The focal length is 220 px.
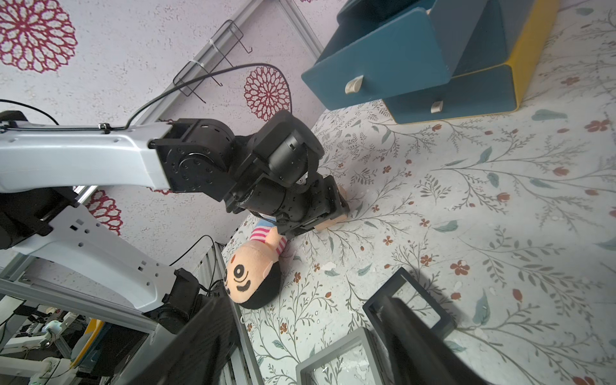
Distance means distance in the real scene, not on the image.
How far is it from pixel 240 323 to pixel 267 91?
65.6 cm

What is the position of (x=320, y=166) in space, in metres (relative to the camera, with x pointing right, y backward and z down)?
(0.039, -0.571, -0.054)

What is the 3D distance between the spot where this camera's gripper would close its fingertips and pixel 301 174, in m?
0.177

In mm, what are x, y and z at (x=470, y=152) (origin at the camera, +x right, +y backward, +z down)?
(238, -311, -49)

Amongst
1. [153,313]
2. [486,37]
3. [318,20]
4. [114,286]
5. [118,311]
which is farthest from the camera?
[318,20]

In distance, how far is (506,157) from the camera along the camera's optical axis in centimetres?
27.5

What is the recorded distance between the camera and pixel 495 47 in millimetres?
251

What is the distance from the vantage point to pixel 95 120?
1.826ft

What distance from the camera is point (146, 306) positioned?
0.358 m

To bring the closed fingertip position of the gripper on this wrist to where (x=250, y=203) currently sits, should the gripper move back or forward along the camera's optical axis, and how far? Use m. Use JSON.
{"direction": "forward", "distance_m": 0.168}

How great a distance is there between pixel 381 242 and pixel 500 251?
0.135 m

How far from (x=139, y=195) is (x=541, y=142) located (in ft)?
2.817

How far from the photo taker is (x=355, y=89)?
0.245m

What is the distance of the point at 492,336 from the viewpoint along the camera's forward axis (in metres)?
0.197

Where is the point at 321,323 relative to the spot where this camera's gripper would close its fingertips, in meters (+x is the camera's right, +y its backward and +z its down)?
(0.023, -0.221, 0.135)

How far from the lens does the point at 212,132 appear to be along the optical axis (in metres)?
0.241

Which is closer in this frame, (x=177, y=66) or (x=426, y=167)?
(x=426, y=167)

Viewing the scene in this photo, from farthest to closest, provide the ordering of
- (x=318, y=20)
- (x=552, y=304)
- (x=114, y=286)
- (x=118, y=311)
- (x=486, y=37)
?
(x=318, y=20) > (x=118, y=311) > (x=114, y=286) > (x=486, y=37) > (x=552, y=304)

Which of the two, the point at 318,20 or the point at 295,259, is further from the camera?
the point at 318,20

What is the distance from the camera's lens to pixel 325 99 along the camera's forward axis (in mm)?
327

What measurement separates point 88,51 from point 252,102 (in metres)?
0.413

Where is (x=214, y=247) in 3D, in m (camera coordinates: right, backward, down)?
(-0.311, -0.739, 0.189)

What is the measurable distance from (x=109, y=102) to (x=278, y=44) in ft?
1.709

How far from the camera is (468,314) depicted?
0.708 feet

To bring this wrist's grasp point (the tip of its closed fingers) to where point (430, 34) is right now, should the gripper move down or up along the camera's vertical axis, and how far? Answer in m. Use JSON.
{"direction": "up", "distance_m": 0.166}

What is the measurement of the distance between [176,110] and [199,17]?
0.843 ft
